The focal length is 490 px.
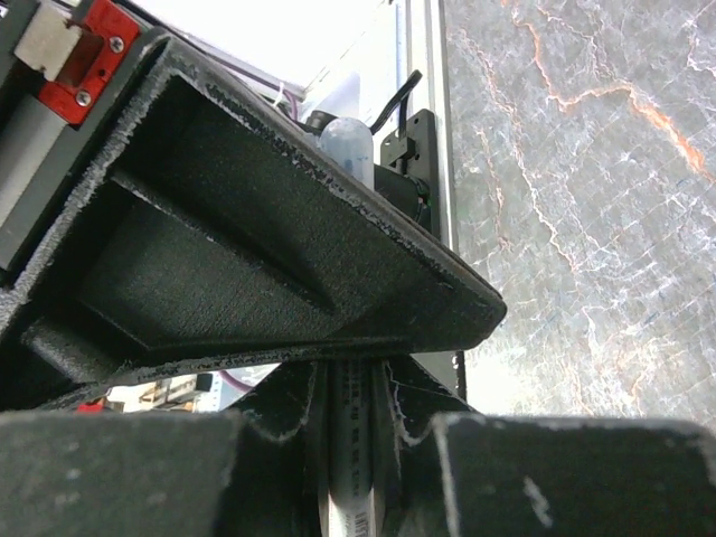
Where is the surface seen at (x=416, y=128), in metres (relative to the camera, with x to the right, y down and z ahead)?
(0.054, -0.129, 0.445)

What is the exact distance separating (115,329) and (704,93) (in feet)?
0.969

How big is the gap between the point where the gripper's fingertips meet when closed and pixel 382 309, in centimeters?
5.0

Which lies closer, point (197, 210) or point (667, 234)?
point (197, 210)

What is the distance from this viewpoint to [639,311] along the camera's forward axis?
251 mm

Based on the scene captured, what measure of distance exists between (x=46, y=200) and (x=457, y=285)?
7.6cm

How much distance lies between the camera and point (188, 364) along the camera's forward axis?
0.099 metres

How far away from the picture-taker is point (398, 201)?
0.386 metres

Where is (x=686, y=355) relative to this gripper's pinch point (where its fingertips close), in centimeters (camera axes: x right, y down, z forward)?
(15.8, 2.4, 7.9)

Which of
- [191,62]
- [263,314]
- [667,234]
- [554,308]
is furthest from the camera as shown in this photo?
[554,308]

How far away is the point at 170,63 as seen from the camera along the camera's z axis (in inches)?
2.94

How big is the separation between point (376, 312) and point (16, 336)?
0.228 feet

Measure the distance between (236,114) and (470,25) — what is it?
16.51 inches

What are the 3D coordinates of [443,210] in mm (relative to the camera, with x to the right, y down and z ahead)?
(70, -47, 398)

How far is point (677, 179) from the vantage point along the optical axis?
251mm

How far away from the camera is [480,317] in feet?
0.333

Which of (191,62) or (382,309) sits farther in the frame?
(382,309)

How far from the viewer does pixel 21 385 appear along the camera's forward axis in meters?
0.101

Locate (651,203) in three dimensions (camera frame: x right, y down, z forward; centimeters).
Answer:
(15.9, -3.5, 25.9)

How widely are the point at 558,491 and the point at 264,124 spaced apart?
0.225 feet

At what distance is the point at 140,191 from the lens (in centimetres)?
8.2

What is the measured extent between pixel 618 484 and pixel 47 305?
99 millimetres

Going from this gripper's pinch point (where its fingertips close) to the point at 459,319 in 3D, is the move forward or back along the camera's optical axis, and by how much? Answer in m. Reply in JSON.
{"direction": "back", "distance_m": 0.048}

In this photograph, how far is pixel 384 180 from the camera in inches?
15.17

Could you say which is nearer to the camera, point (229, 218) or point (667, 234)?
point (229, 218)

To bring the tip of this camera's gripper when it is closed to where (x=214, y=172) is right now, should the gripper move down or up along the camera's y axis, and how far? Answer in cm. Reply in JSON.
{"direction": "up", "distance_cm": 3.5}

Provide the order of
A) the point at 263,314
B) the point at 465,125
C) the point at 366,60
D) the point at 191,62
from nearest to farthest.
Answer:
1. the point at 191,62
2. the point at 263,314
3. the point at 465,125
4. the point at 366,60
